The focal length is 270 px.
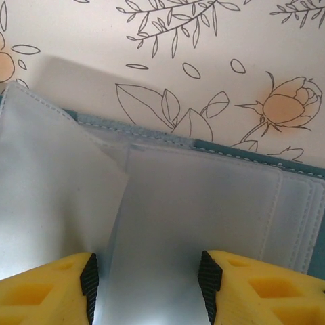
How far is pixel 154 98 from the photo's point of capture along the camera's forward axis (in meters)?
0.093

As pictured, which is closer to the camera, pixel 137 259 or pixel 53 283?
pixel 53 283

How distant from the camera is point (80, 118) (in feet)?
0.311

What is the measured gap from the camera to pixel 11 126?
0.084 meters

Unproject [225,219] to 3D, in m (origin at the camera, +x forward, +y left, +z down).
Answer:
(0.089, -0.021, 0.019)

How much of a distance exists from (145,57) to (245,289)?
7.7 cm

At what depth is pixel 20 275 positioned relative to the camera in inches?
2.77

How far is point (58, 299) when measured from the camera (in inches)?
2.38

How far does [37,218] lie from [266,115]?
0.280ft

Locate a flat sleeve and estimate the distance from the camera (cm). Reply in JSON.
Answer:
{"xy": [200, 216], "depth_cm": 8.9}

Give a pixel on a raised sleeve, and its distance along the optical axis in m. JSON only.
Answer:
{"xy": [37, 176], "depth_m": 0.085}

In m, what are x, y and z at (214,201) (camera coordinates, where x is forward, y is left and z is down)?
(0.088, -0.017, 0.013)

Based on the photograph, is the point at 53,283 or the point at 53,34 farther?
the point at 53,34

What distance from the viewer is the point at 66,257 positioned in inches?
3.23

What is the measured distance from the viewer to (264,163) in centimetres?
9.3

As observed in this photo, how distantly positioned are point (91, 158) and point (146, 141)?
2.0 centimetres

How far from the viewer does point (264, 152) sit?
9.3 cm

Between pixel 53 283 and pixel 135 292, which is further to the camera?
pixel 135 292

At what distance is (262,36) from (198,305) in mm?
95
